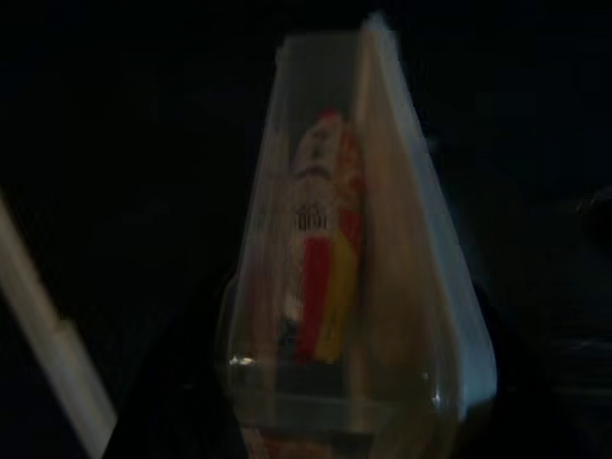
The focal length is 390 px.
Q: how far is it the surface at [314, 347] to the surface at [334, 313]
A: 0.013 m.
Q: So how far away from us is the surface at [322, 259] in this picture?
(a) 0.032 m
(b) 0.111 m
(c) 0.060 m
A: b
Q: If I'm looking through this camera, how far away is the surface at [314, 347]?
(a) 0.061 m
(b) 0.093 m
(c) 0.142 m
A: b
Q: Report the depth value at the surface at [461, 319].
(a) 0.107 m
(b) 0.075 m
(c) 0.152 m
A: b
Q: How far off is the surface at [448, 314] from whoever took this picture?
(a) 0.045 m
(b) 0.076 m
A: b
Q: Please report the distance between the lens and the surface at [334, 313].
(a) 0.058 m
(b) 0.103 m
(c) 0.181 m
(d) 0.033 m
A: b
Q: As seen in the photo, which lies farther from the camera: the surface at [475, 295] or the surface at [326, 255]?
(a) the surface at [326, 255]
(b) the surface at [475, 295]
A: a
